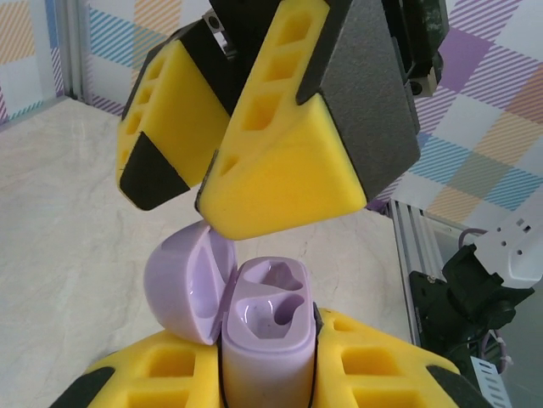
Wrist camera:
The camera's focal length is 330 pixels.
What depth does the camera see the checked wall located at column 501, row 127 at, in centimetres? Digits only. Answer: 61.4
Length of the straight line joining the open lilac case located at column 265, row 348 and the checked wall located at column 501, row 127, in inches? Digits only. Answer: 28.5
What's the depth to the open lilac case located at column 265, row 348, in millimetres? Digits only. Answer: 62
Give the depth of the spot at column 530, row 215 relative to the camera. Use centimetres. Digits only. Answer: 35.4
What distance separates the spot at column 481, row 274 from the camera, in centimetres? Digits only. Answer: 39.8
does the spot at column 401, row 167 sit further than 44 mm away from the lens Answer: Yes
